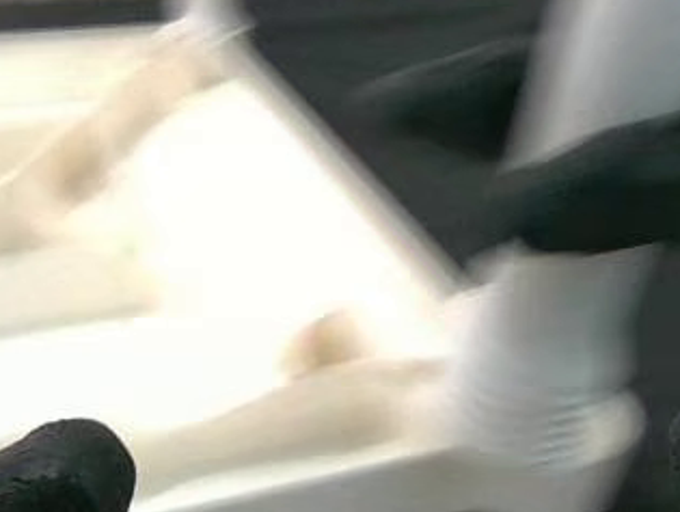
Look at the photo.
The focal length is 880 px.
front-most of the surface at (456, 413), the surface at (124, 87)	the surface at (456, 413)
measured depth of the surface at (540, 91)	24.2 cm
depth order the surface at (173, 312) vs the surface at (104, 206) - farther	the surface at (104, 206)
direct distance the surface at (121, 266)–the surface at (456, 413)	15.7 cm
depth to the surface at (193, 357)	31.9 cm
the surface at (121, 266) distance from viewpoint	34.8 cm
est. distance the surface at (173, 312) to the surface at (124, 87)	17.8 cm
